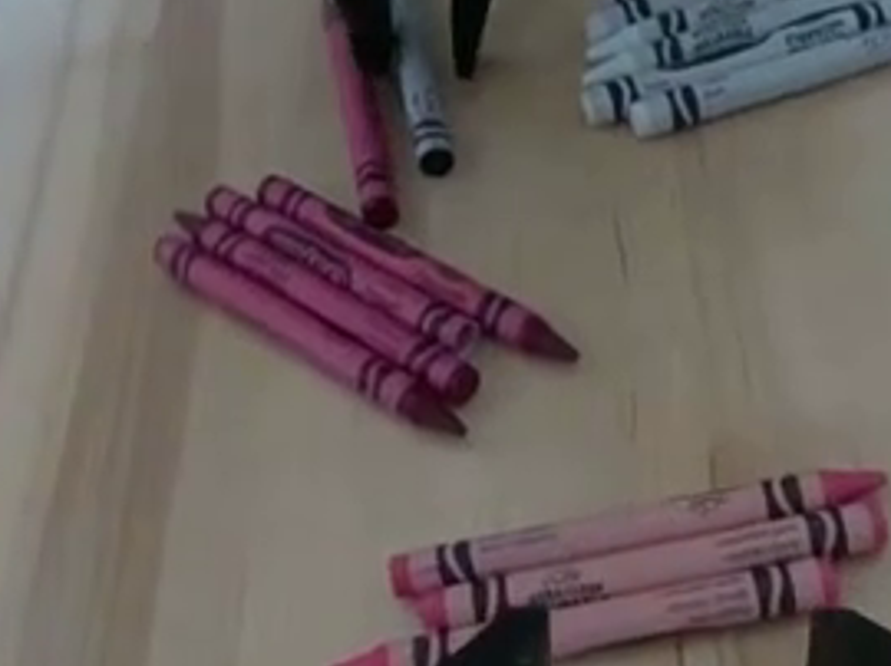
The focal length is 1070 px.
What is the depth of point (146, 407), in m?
0.232
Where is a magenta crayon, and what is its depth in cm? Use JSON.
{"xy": [433, 275], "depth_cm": 22.9}
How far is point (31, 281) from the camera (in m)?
0.256
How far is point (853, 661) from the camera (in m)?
0.092
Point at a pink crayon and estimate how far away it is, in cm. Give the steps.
Location: (486, 555)
Edge pixels: (390, 577), (881, 475)
Apparent size = √((881 − 390)² + (577 − 475)²) = 501 px
Real size ≈ 9.1 cm
Distance = focal length × real size ÷ apparent size = 1070 × 9.1 ÷ 501 = 19.4 cm
